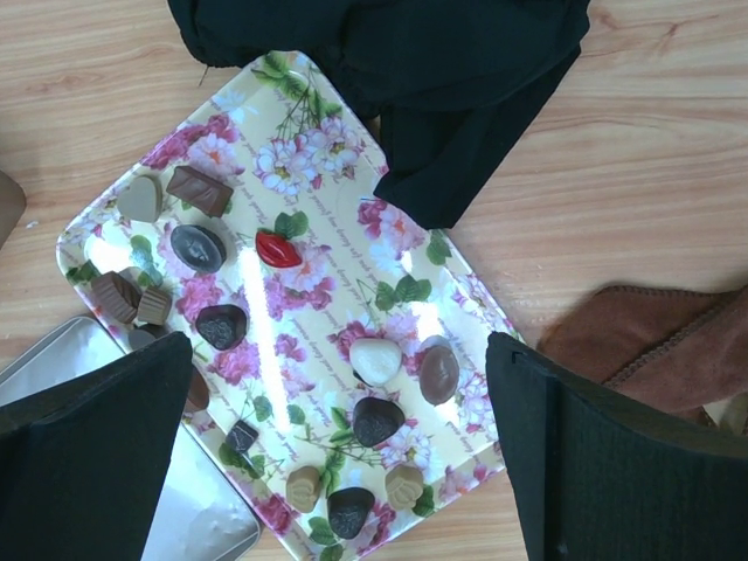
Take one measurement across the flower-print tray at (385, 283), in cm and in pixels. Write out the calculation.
Real size ≈ 29.7 cm
Opposite edges: (165, 139), (452, 499)
Apparent size = sqrt((452 - 165)^2 + (499 - 139)^2) = 460 px
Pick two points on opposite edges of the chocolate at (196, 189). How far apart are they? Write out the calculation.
Real size ≈ 3.8 cm
Opposite edges: (172, 177), (227, 205)
Apparent size = sqrt((227 - 172)^2 + (205 - 177)^2) = 62 px
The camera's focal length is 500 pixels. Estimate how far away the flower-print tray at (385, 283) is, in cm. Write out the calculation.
Depth = focal length * real size / apparent size = 500 * 29.7 / 460 = 32.3 cm
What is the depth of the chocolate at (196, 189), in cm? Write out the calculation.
Depth = focal length * real size / apparent size = 500 * 3.8 / 62 = 30.6 cm
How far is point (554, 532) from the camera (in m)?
0.097
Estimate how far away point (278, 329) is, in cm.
33.4
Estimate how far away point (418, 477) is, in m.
0.335
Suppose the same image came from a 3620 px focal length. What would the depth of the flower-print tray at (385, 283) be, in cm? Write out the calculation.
Depth = focal length * real size / apparent size = 3620 * 29.7 / 460 = 233.7 cm
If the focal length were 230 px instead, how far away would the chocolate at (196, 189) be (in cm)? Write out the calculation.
Depth = focal length * real size / apparent size = 230 * 3.8 / 62 = 14.1 cm
